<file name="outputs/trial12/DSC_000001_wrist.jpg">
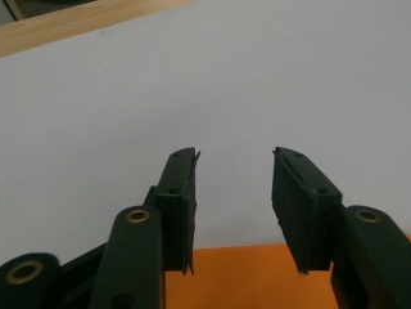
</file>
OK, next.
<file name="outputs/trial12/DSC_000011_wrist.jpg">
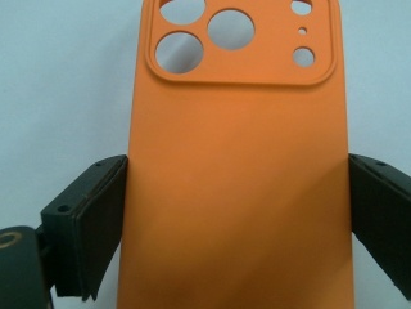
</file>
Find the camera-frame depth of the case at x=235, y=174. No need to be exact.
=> Maybe 84 mm.
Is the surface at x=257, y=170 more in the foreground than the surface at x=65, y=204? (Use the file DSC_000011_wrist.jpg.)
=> Nope.
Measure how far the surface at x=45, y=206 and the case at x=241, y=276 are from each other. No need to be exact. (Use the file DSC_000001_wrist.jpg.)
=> Somewhere around 116 mm.
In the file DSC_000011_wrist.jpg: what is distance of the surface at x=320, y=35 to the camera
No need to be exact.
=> I'd say 90 mm.
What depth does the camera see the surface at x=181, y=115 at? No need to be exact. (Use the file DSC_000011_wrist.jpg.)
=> Maybe 87 mm.
